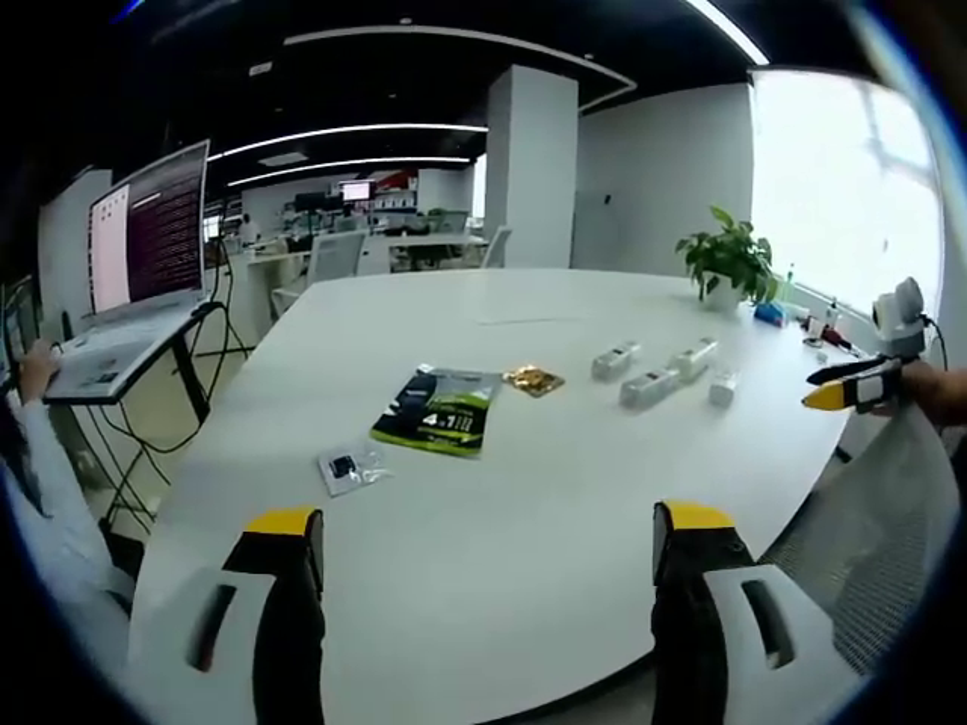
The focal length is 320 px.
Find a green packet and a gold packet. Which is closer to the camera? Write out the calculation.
Green packet: pixel (438, 414), depth ≈ 35.0 cm
Gold packet: pixel (529, 378), depth ≈ 43.3 cm
Depths: 35.0 < 43.3
Closer: green packet
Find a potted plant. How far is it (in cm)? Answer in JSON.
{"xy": [722, 257], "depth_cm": 78.2}
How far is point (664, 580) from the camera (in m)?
0.065
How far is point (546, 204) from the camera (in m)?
2.834
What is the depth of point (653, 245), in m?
2.737
